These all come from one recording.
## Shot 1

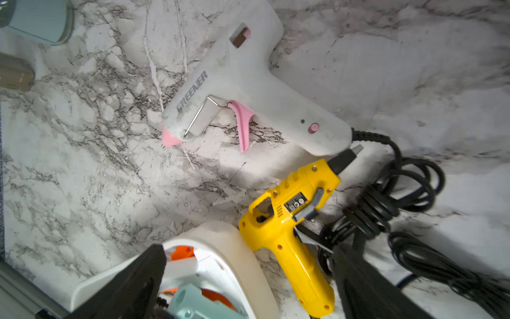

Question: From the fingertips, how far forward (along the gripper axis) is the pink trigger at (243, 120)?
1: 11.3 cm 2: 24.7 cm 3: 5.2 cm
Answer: 1: 11.3 cm

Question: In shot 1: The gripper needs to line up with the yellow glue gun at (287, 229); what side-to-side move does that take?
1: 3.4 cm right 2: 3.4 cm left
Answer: 1: 3.4 cm right

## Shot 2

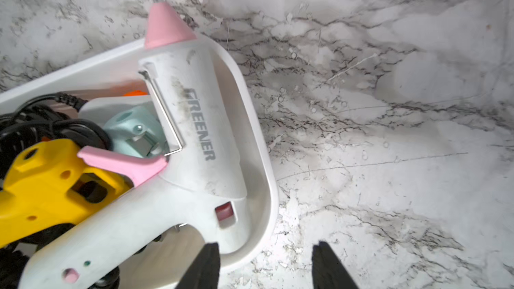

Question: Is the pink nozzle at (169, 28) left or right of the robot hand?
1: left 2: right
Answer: 1: left

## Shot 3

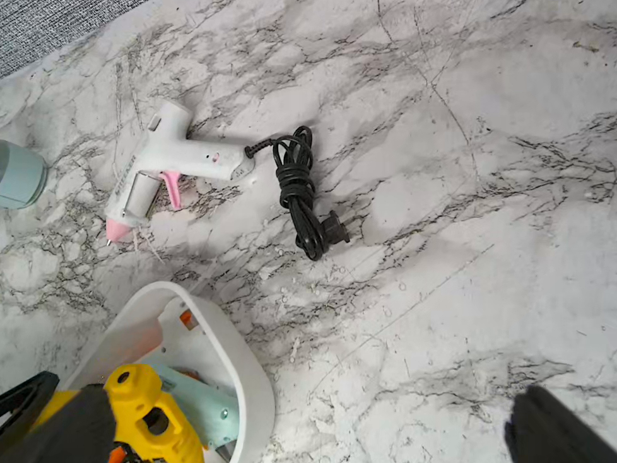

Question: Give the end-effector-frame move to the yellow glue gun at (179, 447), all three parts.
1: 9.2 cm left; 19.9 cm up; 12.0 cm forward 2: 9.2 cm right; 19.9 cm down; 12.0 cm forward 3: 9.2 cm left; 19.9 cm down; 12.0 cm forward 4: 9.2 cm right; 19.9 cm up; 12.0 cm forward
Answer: 3: 9.2 cm left; 19.9 cm down; 12.0 cm forward

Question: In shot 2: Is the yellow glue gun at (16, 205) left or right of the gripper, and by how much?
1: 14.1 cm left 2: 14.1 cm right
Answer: 1: 14.1 cm left

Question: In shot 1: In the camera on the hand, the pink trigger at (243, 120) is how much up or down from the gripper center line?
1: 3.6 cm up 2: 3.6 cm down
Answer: 1: 3.6 cm up

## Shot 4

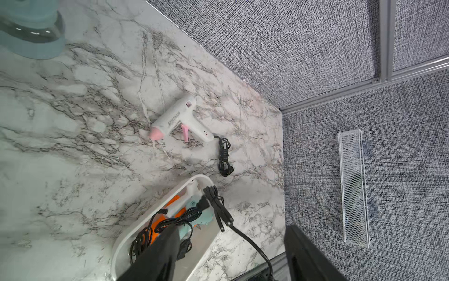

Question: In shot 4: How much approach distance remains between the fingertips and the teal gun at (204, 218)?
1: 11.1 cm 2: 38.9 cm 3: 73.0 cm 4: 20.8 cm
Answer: 4: 20.8 cm

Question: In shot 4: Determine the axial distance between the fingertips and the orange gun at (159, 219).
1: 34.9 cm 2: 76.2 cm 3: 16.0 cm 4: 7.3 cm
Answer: 3: 16.0 cm

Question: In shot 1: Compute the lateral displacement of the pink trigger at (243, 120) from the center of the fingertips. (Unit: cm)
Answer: 0.7 cm left

